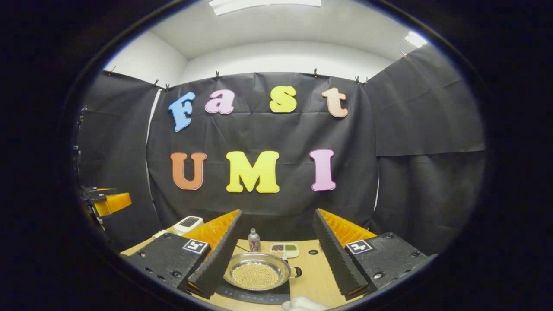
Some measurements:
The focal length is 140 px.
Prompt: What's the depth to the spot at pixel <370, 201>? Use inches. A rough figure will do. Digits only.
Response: 32

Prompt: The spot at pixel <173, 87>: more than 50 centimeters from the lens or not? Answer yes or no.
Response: yes

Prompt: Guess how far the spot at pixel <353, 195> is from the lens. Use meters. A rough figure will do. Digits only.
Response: 0.82

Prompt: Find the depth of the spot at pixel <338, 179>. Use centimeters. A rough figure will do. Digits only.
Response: 84

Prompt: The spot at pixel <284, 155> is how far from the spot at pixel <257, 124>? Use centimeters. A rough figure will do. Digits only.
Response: 30

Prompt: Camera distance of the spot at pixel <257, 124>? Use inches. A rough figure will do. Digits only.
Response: 36

